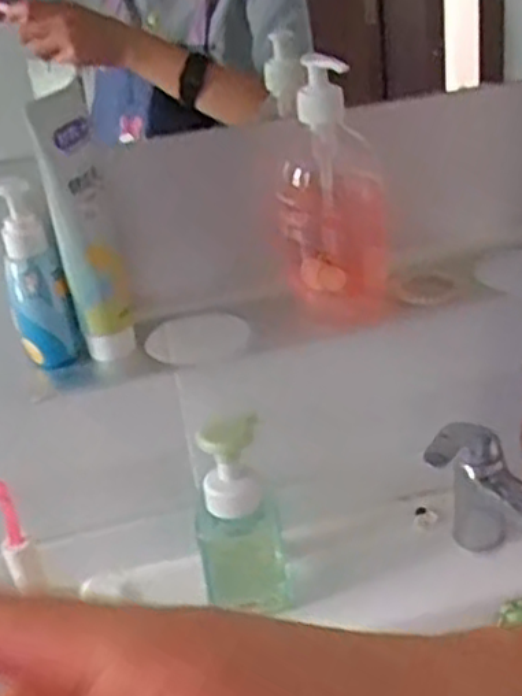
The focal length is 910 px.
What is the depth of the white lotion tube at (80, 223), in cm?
60.0
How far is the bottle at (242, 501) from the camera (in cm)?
75.1
